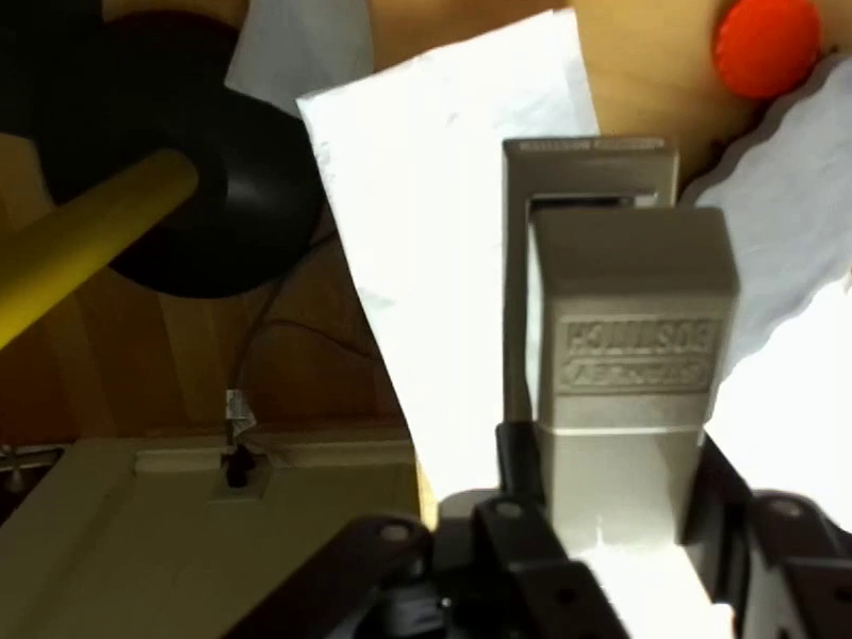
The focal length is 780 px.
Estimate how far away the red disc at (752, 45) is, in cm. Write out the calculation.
True size: about 3.1 cm
Opposite edges: (715, 45), (820, 45)
Apparent size = 820 - 715 = 105 px
Distance = focal length * true size / apparent size = 780 * 3.1 / 105 = 23.0 cm
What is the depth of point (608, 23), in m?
0.239
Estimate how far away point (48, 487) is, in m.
1.093
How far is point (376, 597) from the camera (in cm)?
10.6
